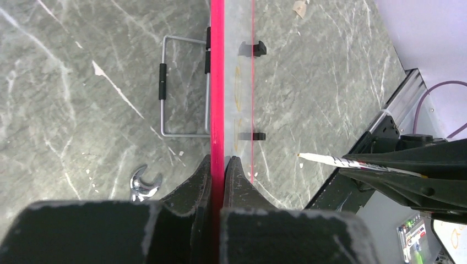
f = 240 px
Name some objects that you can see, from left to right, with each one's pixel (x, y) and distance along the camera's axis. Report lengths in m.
1. silver wrench: [140, 191]; 0.339 m
2. clear plastic box: [412, 232]; 0.633 m

